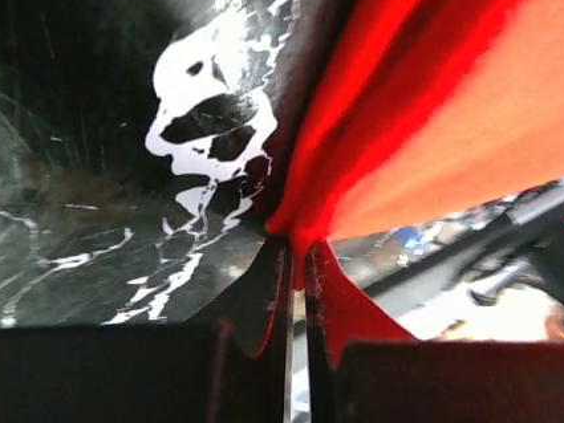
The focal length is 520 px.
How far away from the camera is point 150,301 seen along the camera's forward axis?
147 millimetres

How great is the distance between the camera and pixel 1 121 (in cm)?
6.9

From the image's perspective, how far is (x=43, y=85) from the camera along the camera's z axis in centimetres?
6.7

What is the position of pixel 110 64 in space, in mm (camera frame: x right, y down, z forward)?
(-23, -20, 69)

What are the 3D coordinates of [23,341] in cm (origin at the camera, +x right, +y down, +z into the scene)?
(-1.7, 0.8, 3.5)

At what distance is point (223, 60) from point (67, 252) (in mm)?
52

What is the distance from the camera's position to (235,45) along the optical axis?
0.257ft

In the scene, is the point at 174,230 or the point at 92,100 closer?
the point at 92,100

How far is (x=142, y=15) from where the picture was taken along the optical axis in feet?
0.214

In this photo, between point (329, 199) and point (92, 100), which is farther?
point (329, 199)

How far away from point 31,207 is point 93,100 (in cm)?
2.5

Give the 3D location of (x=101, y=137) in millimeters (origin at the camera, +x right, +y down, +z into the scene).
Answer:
(-28, -12, 81)

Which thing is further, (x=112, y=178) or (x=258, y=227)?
(x=258, y=227)

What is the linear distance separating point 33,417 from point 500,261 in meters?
0.437

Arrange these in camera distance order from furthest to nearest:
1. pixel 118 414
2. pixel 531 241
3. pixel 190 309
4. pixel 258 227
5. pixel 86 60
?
1. pixel 531 241
2. pixel 190 309
3. pixel 258 227
4. pixel 86 60
5. pixel 118 414

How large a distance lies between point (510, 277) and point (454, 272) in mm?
86

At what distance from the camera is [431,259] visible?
33.4cm

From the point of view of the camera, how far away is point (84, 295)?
0.123m

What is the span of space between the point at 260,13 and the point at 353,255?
162mm

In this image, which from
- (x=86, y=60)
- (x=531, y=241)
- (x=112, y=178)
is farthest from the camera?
(x=531, y=241)

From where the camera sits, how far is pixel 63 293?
0.385 ft

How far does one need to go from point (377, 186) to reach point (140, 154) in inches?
2.33

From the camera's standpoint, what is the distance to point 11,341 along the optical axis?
0.116 ft
